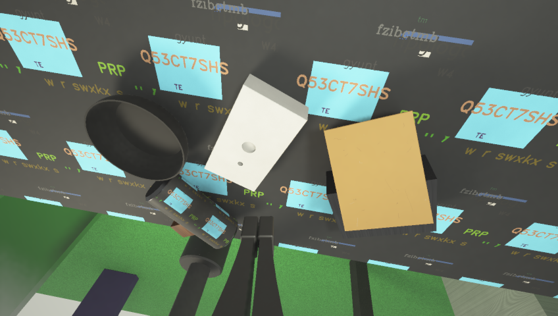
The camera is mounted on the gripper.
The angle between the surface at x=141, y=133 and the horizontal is 0°.
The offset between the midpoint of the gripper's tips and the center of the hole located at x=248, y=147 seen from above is 7.1cm.
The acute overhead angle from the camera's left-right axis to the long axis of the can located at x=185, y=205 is 52°.
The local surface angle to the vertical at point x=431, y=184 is 90°.
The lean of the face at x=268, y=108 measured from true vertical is 90°.
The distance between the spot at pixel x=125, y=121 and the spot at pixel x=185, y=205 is 12.8cm.
